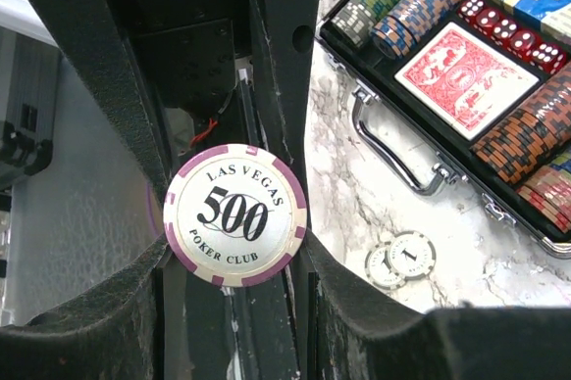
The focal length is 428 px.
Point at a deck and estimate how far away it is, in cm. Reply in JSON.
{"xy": [468, 74], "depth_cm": 34.1}
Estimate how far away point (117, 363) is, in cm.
6.6
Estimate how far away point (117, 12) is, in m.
0.136
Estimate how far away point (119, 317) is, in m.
0.072
